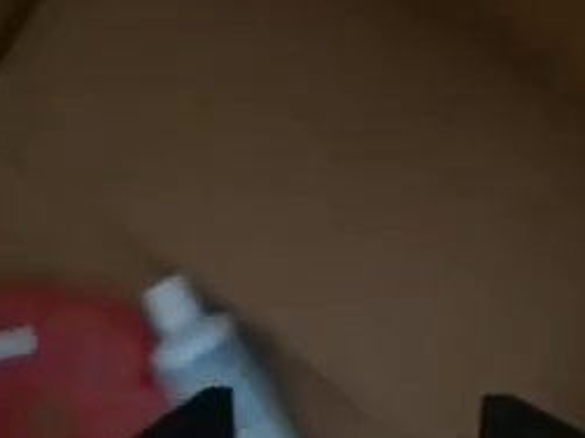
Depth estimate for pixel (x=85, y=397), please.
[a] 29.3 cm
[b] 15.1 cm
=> a
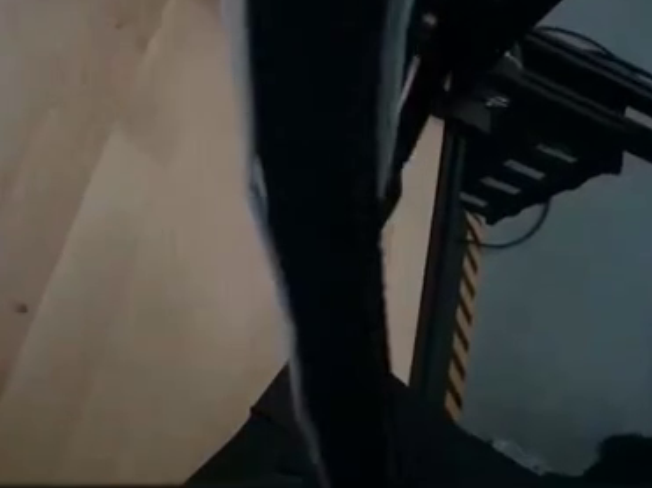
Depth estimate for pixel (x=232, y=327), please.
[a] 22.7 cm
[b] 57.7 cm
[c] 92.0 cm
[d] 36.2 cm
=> d
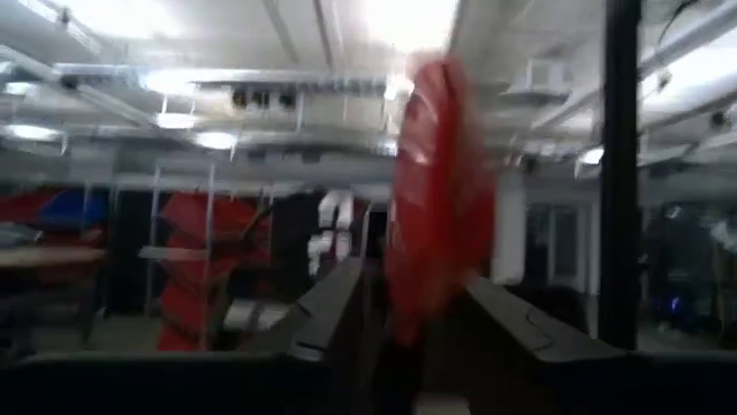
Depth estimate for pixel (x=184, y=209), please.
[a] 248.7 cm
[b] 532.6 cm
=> a
